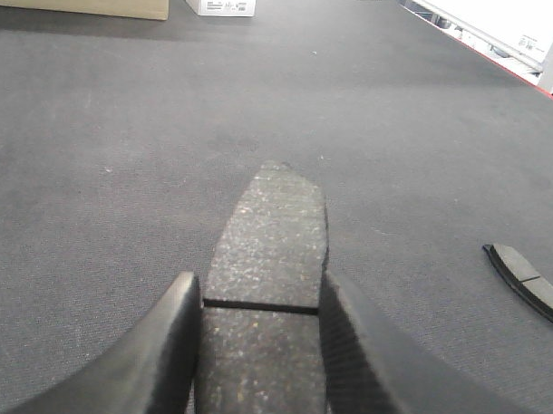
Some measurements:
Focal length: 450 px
<question>Estimate the true distance between point (130, 325) and point (327, 293).
1. 606 millimetres
2. 296 millimetres
3. 1240 millimetres</question>
<answer>2.</answer>
<question>Checking: how far is point (3, 406) from my camera right now?
1. 511 millimetres
2. 302 millimetres</question>
<answer>2.</answer>
<question>depth from camera for point (130, 325)
1. 91 millimetres
2. 183 millimetres
3. 46 millimetres
4. 365 millimetres</question>
<answer>4.</answer>
<question>Between point (216, 181) and point (140, 404), which is nearer the lens?
1. point (216, 181)
2. point (140, 404)</question>
<answer>2.</answer>
<question>Is distance camera to point (346, 129) smaller than 310 millimetres?
1. Yes
2. No</question>
<answer>2.</answer>
<question>camera to point (327, 293) distance pls
1. 189 millimetres
2. 111 millimetres</question>
<answer>2.</answer>
